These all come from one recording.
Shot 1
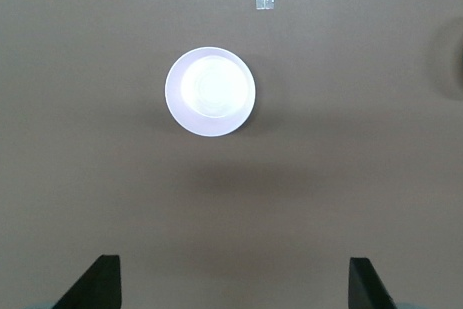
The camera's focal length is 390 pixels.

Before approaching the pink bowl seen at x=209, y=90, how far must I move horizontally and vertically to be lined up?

6.2cm to the left, 6.8cm up

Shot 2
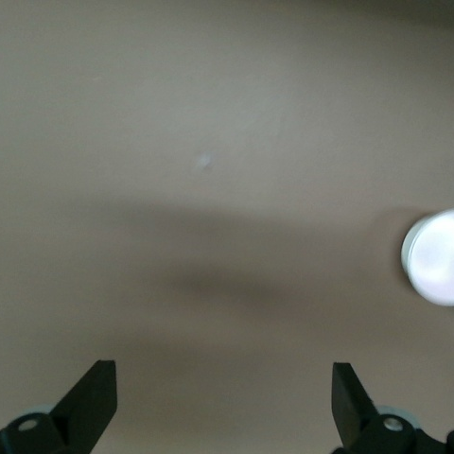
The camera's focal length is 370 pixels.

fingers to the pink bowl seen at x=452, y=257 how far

around 43.9cm

